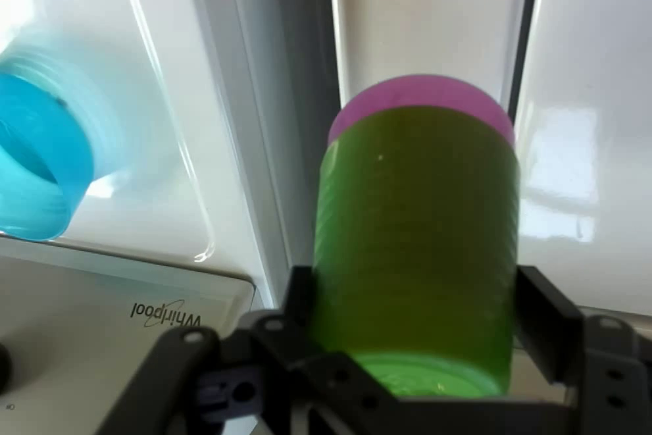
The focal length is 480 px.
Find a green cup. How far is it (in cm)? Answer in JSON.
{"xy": [416, 219], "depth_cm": 14.2}
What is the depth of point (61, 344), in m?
0.39
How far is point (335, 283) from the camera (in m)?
0.14
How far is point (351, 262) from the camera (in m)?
0.14
